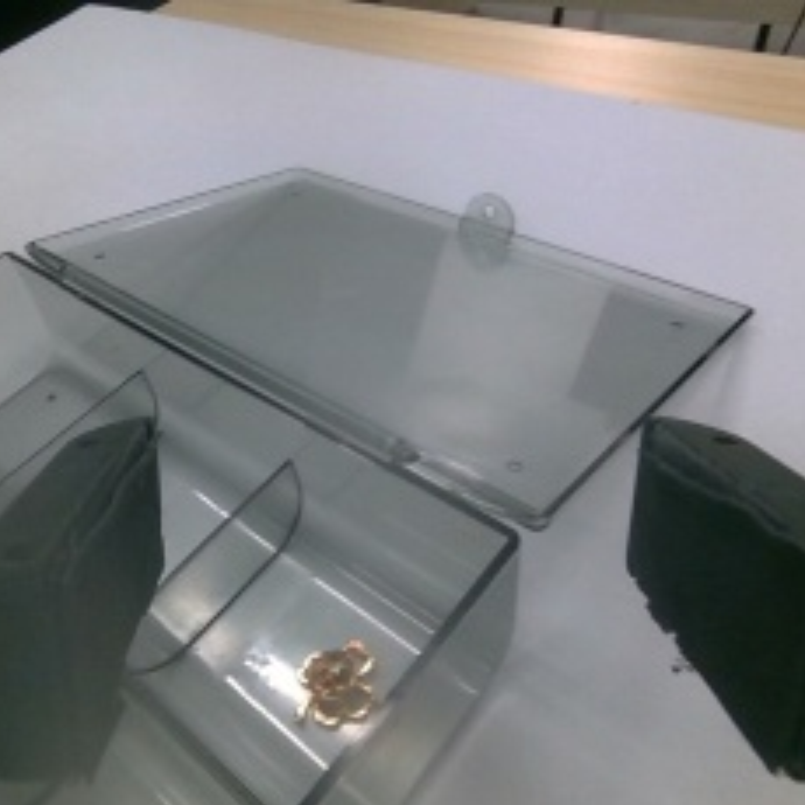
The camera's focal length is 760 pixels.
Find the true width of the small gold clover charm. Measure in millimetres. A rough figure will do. 15
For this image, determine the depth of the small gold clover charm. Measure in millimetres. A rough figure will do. 168
